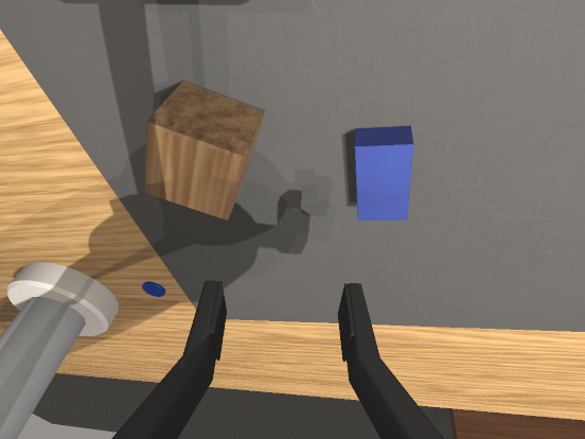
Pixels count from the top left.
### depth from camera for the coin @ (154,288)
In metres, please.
0.309 metres

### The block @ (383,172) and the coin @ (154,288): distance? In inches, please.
9.1 inches

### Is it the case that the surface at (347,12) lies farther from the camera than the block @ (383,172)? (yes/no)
no

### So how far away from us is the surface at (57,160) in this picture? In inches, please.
8.7 inches

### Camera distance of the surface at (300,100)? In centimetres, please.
16.5 centimetres

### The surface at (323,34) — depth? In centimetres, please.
14.4 centimetres

